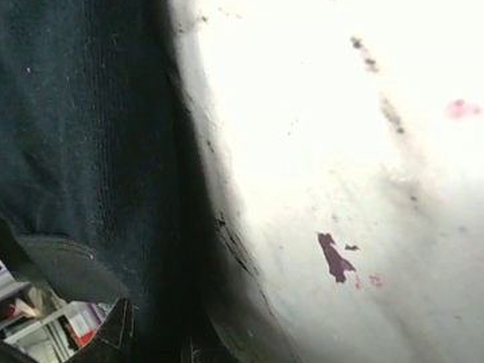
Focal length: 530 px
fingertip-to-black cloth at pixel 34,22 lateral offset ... 19 mm to the left.
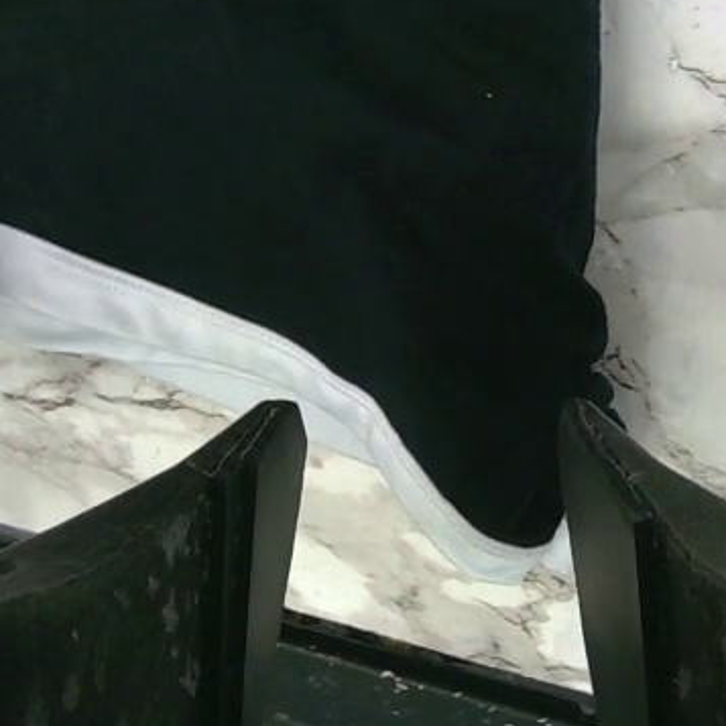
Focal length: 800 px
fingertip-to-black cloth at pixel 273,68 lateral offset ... 33 mm to the left.
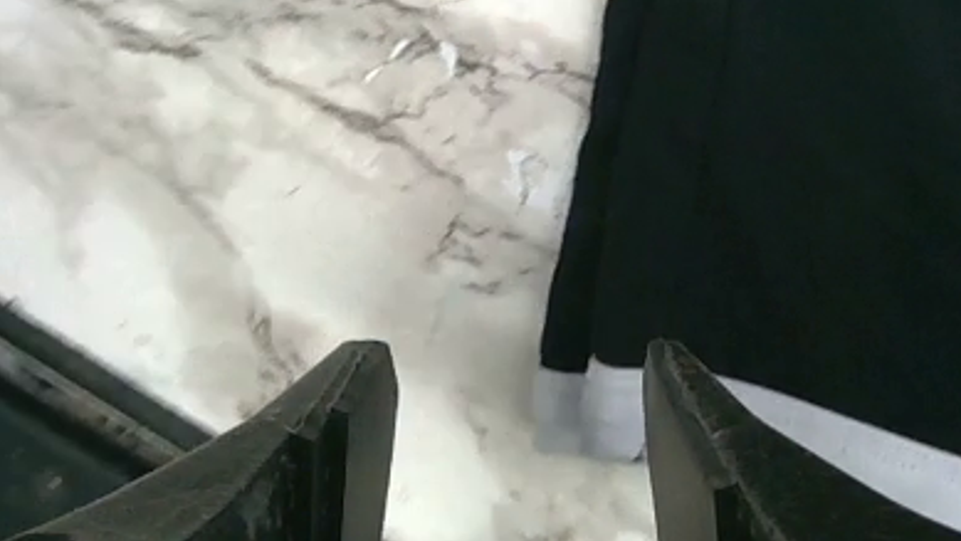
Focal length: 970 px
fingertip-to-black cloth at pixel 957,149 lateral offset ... 80 mm to the right.
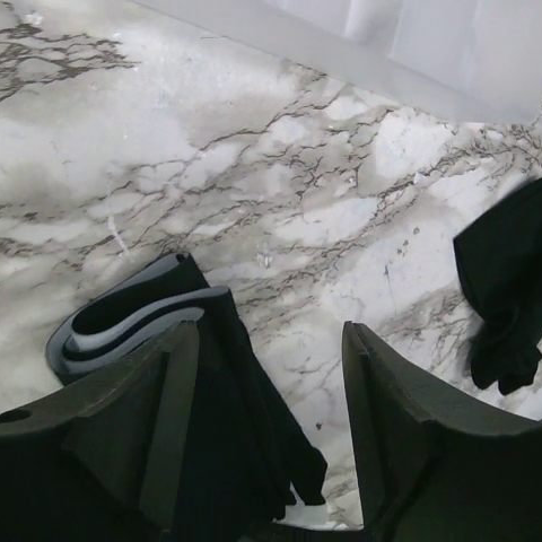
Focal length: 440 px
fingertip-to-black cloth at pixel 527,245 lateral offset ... 203 mm to the right.
